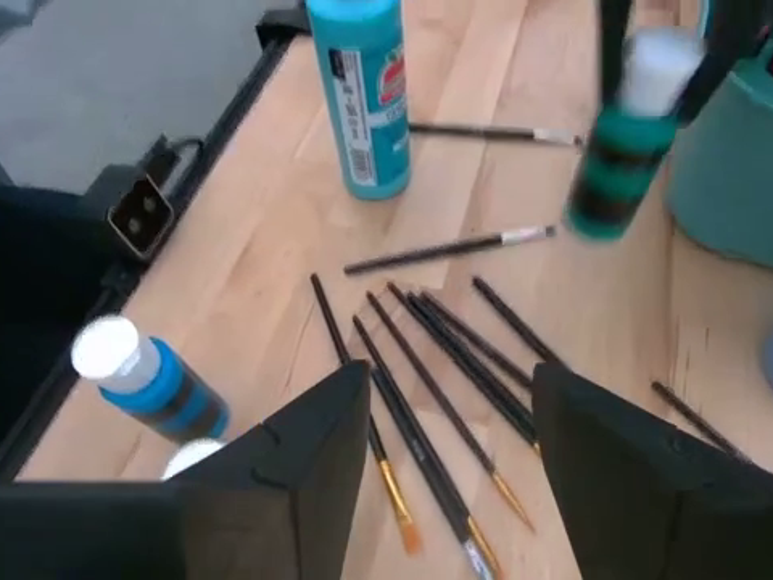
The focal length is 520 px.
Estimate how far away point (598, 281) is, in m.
0.33
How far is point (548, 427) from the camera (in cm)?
9.7
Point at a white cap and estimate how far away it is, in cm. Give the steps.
Location: (665, 49)
Edge pixels: (625, 65), (690, 77)
Size in the image = sqrt((690 - 625)**2 + (77 - 65)**2) = 66 px
Physical size ~ 2.3 cm
Distance from the camera = focal length * physical size / size in the image = 520 * 2.3 / 66 = 18.1 cm
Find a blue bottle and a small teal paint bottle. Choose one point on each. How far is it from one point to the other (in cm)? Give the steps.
Blue bottle: at (147, 381), depth ~ 22.1 cm
Small teal paint bottle: at (358, 24), depth ~ 26.0 cm
Offset in the image plane ~ 19.2 cm
Depth offset = 26.0 - 22.1 = 3.9 cm
Straight-line distance = sqrt(offset in the image plane**2 + depth offset**2) = sqrt(19.2**2 + 3.9**2) = 19.6 cm
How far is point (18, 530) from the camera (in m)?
0.03
